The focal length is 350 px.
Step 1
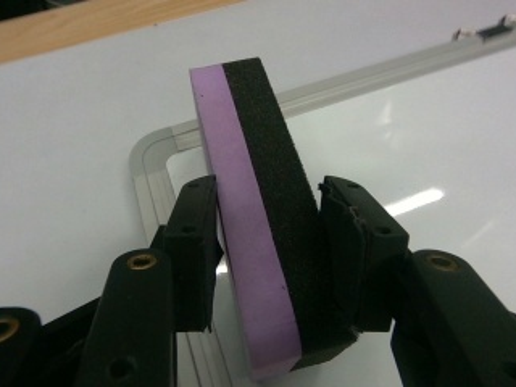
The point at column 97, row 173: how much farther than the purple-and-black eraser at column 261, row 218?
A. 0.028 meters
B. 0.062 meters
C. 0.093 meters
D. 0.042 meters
C
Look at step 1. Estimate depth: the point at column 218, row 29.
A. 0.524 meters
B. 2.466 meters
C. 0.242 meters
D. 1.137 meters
C
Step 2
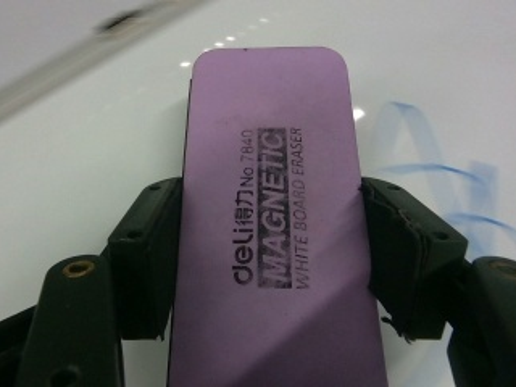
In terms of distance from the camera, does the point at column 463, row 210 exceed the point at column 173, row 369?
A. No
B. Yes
B
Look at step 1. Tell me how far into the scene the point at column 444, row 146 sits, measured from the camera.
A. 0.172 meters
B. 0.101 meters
A
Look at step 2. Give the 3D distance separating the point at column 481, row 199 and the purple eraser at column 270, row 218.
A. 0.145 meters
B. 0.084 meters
B
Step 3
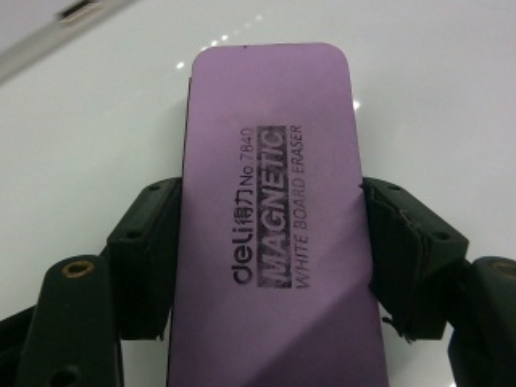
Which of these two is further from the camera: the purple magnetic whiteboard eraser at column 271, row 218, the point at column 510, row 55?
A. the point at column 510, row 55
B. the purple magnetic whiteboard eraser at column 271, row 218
A
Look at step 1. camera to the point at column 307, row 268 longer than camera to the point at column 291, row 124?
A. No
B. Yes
A
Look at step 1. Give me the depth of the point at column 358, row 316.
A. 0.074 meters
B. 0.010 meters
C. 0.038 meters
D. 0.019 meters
A
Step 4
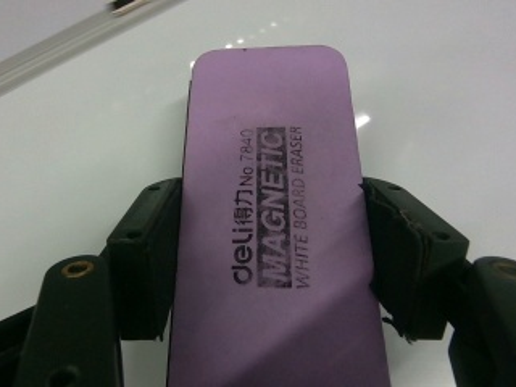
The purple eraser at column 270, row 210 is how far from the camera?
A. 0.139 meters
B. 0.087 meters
B
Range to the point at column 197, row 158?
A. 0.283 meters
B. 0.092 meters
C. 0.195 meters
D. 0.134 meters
B
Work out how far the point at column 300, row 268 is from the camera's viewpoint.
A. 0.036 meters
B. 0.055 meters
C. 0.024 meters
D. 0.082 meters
D
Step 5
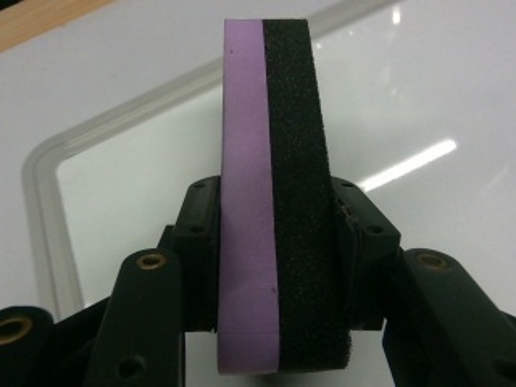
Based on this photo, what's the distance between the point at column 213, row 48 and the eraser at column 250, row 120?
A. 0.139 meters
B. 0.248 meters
A
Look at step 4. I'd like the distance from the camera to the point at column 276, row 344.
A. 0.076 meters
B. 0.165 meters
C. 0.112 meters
A
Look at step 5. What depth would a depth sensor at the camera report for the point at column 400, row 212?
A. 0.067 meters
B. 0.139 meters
B
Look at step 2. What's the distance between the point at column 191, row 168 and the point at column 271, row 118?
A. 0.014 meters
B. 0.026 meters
B
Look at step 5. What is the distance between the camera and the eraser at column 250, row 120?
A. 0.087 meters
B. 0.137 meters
A
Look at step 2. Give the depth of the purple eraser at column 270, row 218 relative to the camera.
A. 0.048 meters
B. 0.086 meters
B
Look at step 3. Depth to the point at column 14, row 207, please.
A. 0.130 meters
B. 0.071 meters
A
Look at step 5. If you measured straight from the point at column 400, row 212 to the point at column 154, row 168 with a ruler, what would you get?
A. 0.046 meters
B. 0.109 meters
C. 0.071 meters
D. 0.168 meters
B
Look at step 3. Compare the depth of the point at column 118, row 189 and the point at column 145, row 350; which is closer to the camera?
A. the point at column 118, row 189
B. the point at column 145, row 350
B
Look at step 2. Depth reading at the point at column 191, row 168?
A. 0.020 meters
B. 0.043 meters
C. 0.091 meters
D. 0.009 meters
C
